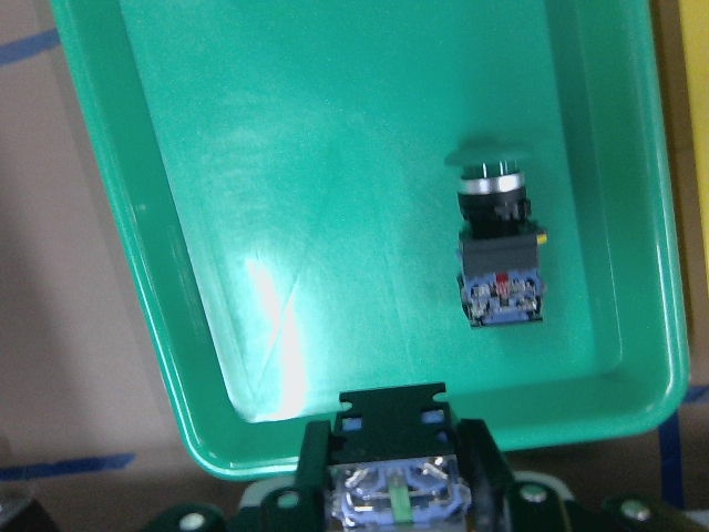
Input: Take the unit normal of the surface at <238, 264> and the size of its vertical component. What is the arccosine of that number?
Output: Approx. 1 deg.
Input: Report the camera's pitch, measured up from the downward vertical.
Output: Approx. 15 deg.
